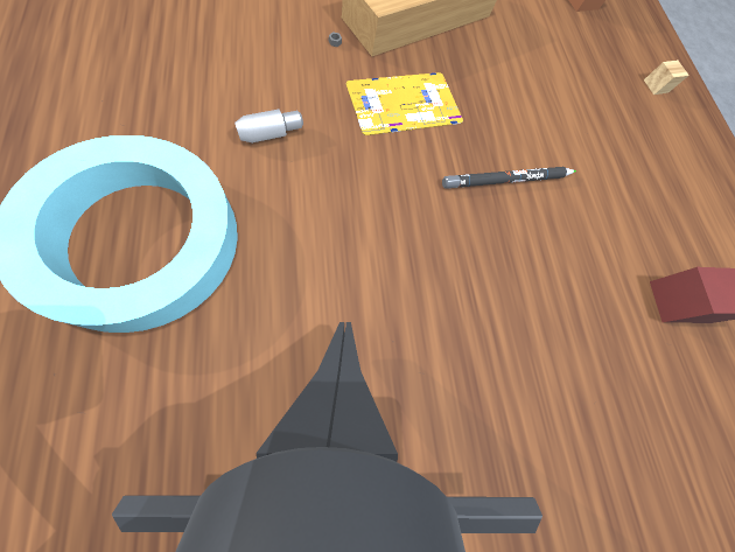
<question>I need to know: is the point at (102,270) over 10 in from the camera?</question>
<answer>No</answer>
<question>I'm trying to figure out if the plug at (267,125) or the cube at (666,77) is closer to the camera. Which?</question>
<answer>That's the plug.</answer>
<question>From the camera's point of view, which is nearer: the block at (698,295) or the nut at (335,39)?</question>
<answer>It looks like the block is nearer.</answer>
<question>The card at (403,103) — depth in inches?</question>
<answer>Approximately 10.3 in.</answer>
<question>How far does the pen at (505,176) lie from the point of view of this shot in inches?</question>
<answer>9.6 in, roughly.</answer>
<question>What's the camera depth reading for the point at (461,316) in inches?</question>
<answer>About 8.3 in from the camera.</answer>
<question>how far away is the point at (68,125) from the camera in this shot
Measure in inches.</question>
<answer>Roughly 8.4 in.</answer>
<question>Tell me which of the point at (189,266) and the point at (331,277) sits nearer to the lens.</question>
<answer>The point at (189,266) is in front.</answer>
